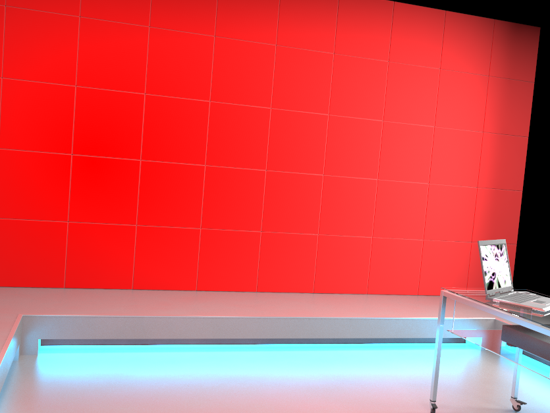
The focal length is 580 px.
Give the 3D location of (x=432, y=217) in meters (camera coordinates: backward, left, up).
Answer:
(-5.23, -1.40, -0.09)

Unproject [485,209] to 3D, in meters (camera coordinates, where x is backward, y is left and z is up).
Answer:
(-5.39, -1.92, -0.03)

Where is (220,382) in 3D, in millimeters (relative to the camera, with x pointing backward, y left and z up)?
(-3356, 316, -1017)

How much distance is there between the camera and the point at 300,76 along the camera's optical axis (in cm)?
475

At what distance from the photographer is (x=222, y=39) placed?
4544mm

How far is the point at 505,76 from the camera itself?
5340mm

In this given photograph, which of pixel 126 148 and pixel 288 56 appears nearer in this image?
pixel 126 148

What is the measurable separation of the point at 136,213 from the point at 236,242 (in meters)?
0.82

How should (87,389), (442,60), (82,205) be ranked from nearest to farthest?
1. (87,389)
2. (82,205)
3. (442,60)

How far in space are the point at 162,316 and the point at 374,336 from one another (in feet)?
5.06

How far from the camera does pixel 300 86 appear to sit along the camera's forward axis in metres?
4.76

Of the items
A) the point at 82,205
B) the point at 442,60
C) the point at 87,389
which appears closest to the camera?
the point at 87,389

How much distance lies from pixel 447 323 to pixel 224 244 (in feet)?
5.96

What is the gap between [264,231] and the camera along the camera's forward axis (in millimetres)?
4765

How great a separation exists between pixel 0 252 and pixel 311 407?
8.32 ft

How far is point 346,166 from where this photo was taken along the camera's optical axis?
4.94 m

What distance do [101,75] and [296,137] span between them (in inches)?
62.8

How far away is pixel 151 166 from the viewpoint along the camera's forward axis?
4452mm

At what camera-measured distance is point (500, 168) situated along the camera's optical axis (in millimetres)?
5400

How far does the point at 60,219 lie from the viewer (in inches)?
168

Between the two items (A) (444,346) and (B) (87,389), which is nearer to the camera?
(B) (87,389)

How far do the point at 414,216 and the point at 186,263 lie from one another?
6.72 feet

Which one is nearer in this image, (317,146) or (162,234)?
(162,234)
